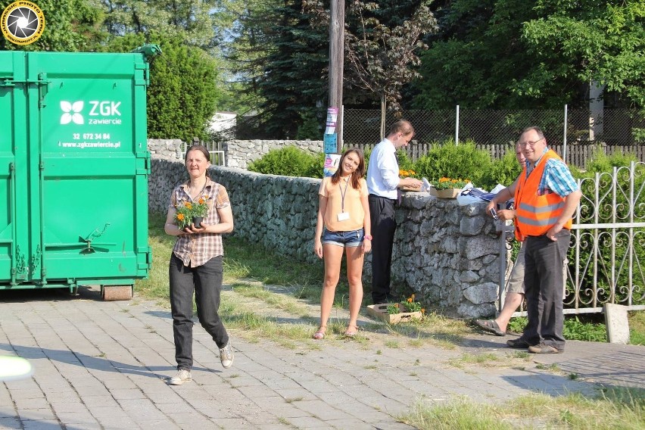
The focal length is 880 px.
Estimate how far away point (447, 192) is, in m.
8.820
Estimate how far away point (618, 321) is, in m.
8.242
